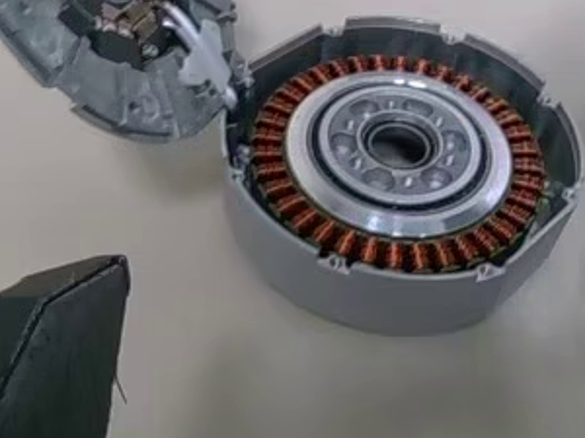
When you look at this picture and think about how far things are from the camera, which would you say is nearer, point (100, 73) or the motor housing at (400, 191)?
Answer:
point (100, 73)
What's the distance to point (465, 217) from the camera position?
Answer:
18.1 cm
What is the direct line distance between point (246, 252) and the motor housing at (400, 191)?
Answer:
4.1 cm
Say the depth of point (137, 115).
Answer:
16.2 cm
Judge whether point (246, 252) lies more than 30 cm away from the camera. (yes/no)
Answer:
no
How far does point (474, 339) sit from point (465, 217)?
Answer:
3.1 cm
